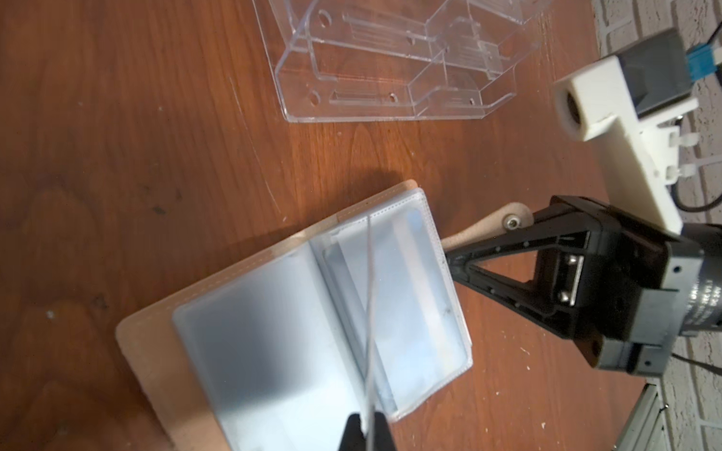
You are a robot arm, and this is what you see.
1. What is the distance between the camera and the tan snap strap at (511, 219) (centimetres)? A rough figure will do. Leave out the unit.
20
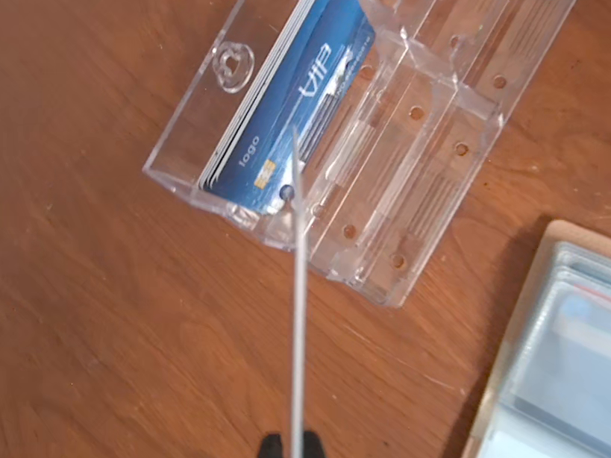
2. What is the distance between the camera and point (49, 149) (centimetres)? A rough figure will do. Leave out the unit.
32
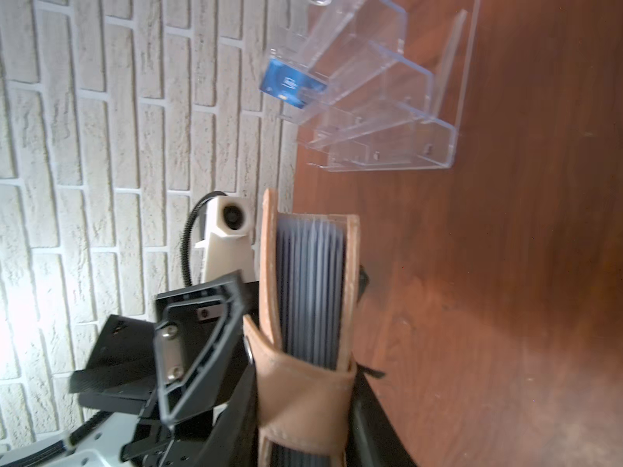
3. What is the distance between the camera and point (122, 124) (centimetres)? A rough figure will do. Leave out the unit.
46
